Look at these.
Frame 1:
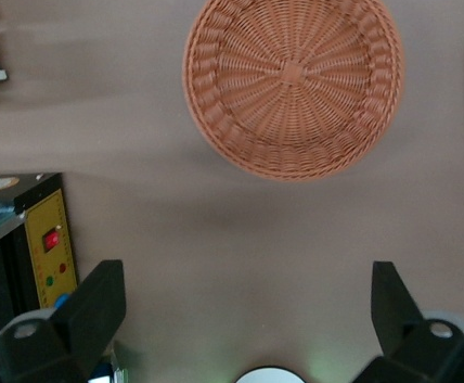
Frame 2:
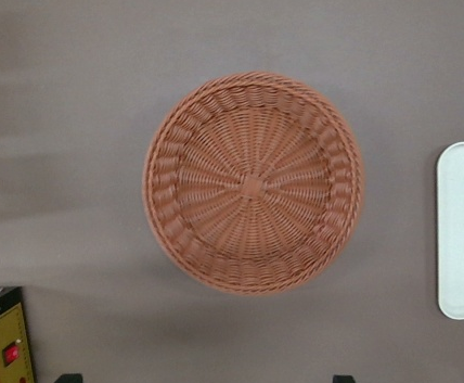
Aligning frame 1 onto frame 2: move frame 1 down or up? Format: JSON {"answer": "down"}
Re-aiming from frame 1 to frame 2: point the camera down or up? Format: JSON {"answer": "up"}
